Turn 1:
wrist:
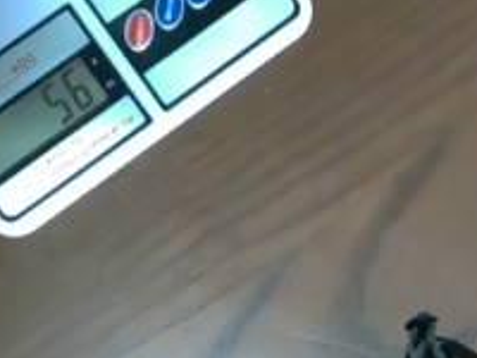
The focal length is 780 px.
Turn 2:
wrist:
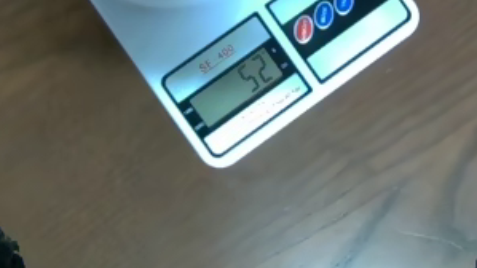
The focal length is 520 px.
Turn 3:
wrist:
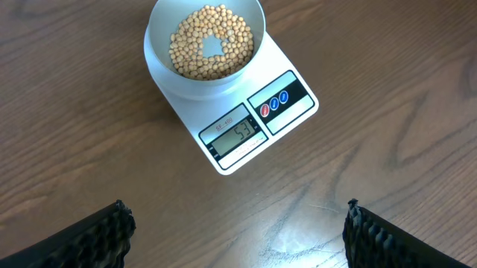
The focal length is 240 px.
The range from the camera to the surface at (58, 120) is 31.7 cm.
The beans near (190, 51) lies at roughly 27.9 cm from the camera.
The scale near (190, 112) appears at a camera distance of 29.2 cm.
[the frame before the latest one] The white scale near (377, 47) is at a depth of 29.5 cm.
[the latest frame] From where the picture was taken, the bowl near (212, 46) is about 28.5 cm away.
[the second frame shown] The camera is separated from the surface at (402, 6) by 29.4 cm.
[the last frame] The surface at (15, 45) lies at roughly 33.5 cm from the camera.
